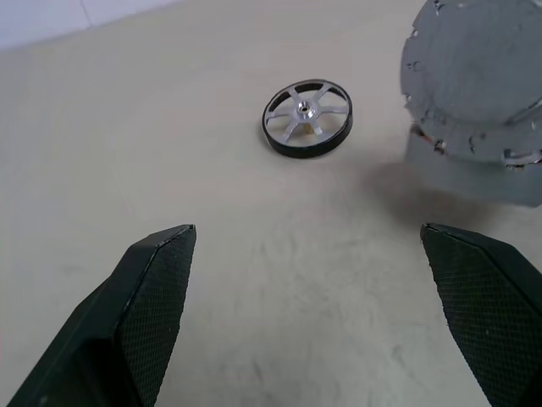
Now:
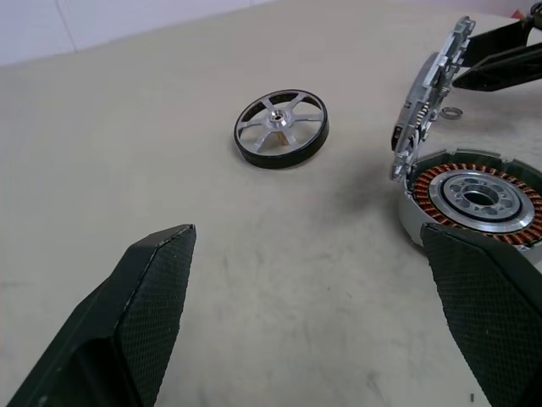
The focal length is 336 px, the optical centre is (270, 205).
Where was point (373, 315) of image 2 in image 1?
[399, 300]
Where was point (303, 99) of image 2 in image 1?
[329, 90]
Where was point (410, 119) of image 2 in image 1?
moved
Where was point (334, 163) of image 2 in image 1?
[360, 153]
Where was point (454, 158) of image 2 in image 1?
moved
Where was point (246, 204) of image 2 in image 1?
[276, 193]
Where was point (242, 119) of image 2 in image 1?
[269, 109]
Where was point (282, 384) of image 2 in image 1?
[316, 359]
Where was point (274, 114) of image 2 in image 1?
[301, 106]
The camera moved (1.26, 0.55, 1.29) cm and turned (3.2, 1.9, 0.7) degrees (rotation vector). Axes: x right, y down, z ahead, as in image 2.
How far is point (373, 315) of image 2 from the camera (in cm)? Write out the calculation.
Same point in image 1: (399, 300)
Lens distortion: small
Without the rotation = (399, 300) rotated by (-3.2, -1.9, -0.7) degrees = (390, 318)
Parallax in x = 390 - 373 = 17 px
Pixels from centre = 390 - 270 = 120 px
Depth = (focal length * move right - pixels from centre * move ahead) / parallax = (336 * 1.26 - 120 * 1.29) / 17 = (423.36 - 154.8) / 17 = 268.56 / 17 = 15.8 cm
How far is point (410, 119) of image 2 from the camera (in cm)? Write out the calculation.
Same point in image 1: it moved, so can't triangulate
Estimated depth: about 14.3 cm
